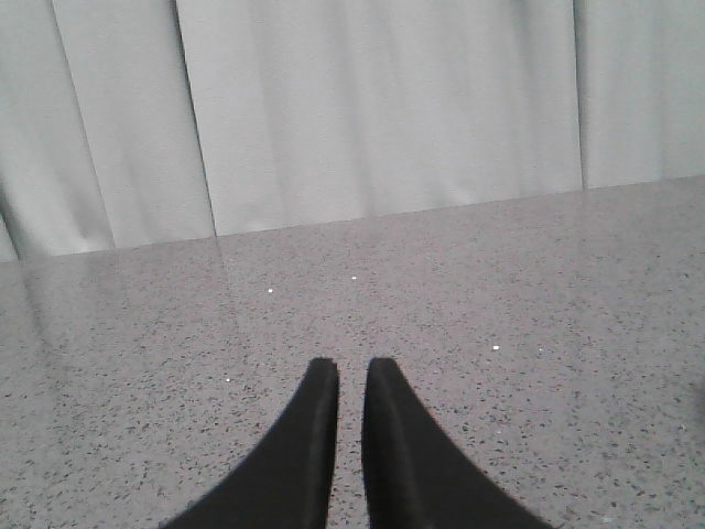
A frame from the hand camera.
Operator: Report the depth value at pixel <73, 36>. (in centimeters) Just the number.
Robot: 56.1
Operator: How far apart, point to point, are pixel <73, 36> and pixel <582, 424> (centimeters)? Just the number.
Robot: 57.9
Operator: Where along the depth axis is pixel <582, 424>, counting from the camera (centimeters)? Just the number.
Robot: 25.9
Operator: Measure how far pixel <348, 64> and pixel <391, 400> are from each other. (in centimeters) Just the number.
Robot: 54.8
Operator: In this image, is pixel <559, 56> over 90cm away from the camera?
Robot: No.
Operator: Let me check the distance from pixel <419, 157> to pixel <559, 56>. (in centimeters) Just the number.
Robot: 18.0
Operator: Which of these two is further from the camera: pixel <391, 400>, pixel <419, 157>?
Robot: pixel <419, 157>
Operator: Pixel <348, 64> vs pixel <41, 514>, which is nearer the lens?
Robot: pixel <41, 514>
